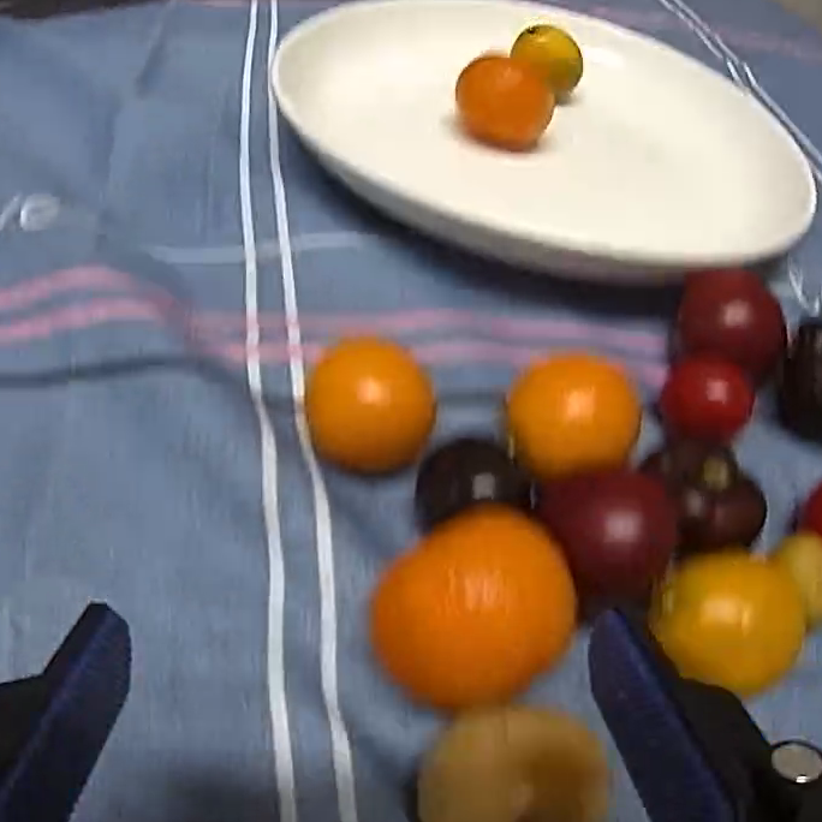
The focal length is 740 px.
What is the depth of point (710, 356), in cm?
22.0
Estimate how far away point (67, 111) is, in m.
0.32
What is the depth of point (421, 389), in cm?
19.5
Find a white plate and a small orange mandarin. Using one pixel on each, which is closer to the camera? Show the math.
White plate: at (660, 172), depth: about 32.0 cm
Small orange mandarin: at (367, 394), depth: about 19.1 cm
Comparison: 19.1 < 32.0
Closer: small orange mandarin
